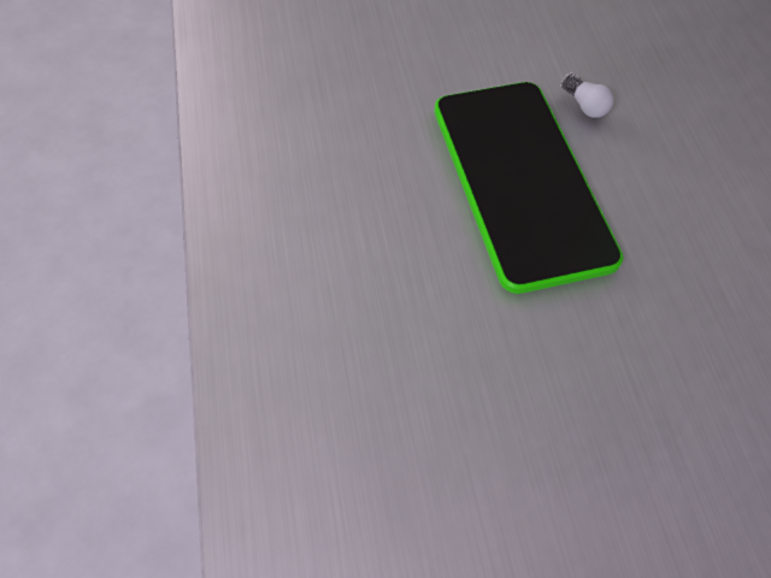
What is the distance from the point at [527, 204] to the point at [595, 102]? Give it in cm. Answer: 8.9
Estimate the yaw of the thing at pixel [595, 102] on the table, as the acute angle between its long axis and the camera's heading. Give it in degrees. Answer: 44
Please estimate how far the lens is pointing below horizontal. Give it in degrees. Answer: 59
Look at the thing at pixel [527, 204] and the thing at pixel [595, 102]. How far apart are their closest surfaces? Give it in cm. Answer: 1.2
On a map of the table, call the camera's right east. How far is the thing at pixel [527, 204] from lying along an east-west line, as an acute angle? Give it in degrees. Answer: 76
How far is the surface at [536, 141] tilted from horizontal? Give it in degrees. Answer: 0
